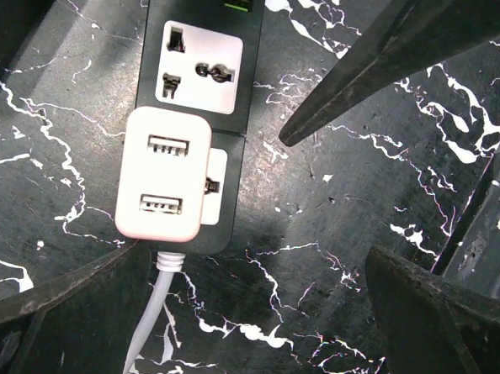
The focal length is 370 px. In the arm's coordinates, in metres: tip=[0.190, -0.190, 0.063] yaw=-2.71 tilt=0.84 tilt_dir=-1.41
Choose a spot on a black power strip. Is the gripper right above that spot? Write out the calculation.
Black power strip: at (231, 17)
Going straight down, the gripper lands at: (229, 231)
Error right in the image ≈ -0.005 m
Error up in the image ≈ 0.098 m
Image right, in the arm's axes = (cos(yaw), sin(yaw)) = (cos(-2.71), sin(-2.71)) = (-0.908, -0.418)
Image up, in the arm's axes = (-sin(yaw), cos(yaw)) = (0.418, -0.908)
Move = error right * image right + error up * image up = -0.005 * (-0.908, -0.418) + 0.098 * (0.418, -0.908) = (0.046, -0.087) m
Target = tip + move = (0.190, -0.190) + (0.046, -0.087) = (0.236, -0.277) m
Distance to move = sqrt(0.046^2 + (-0.087)^2) = 0.098 m
Lined up (within 0.02 m)? 0.098 >= 0.02, so no
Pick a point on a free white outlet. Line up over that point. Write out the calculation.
Free white outlet: at (200, 54)
Going straight down, the gripper lands at: (229, 231)
Error right in the image ≈ -0.019 m
Error up in the image ≈ 0.081 m
Image right, in the arm's axes = (cos(yaw), sin(yaw)) = (cos(-2.71), sin(-2.71)) = (-0.908, -0.418)
Image up, in the arm's axes = (-sin(yaw), cos(yaw)) = (0.418, -0.908)
Move = error right * image right + error up * image up = -0.019 * (-0.908, -0.418) + 0.081 * (0.418, -0.908) = (0.051, -0.066) m
Target = tip + move = (0.190, -0.190) + (0.051, -0.066) = (0.241, -0.256) m
Distance to move = sqrt(0.051^2 + (-0.066)^2) = 0.083 m
Lined up already (within 0.02 m)? 0.083 >= 0.02, so no
